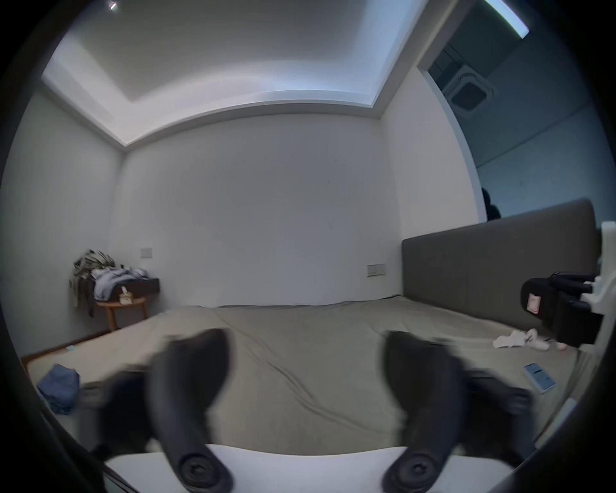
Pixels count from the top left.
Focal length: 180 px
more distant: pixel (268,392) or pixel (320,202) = pixel (320,202)
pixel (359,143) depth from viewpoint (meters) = 1.58
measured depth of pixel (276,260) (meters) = 1.45
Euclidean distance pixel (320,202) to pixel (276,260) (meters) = 0.61
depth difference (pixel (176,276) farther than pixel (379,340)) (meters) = 0.66
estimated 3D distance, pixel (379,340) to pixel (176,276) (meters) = 1.66
